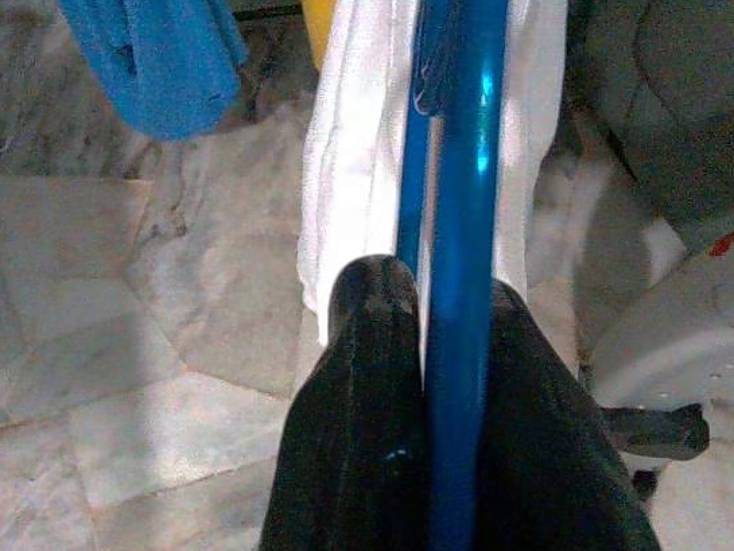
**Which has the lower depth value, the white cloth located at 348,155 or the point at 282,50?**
The white cloth located at 348,155

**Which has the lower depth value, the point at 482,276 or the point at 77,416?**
The point at 482,276

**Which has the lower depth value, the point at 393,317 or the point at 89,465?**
The point at 393,317

